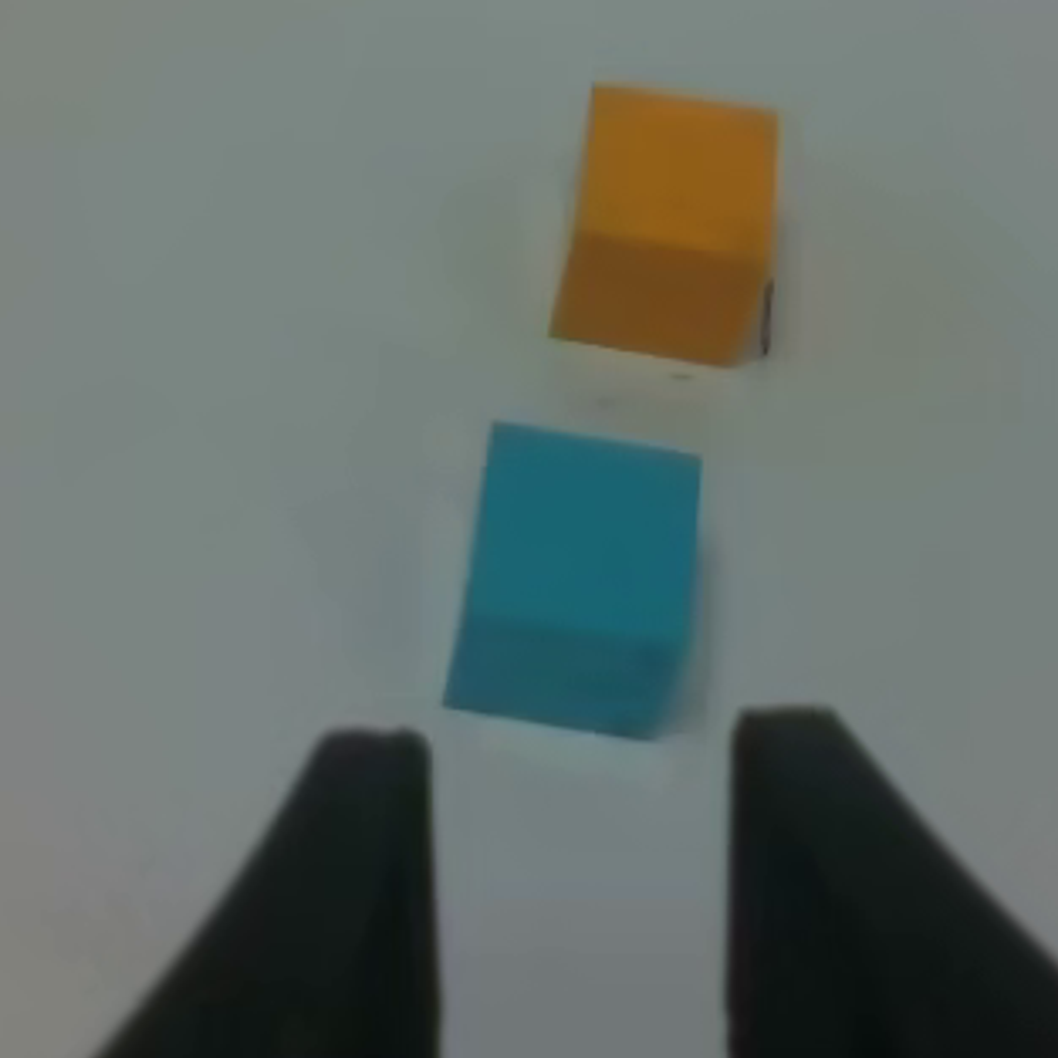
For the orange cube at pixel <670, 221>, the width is 0.041m.
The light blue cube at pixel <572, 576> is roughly 0.041m across.
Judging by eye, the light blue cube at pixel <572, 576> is 0.361m from the camera.
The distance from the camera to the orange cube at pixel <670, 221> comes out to 0.410m.
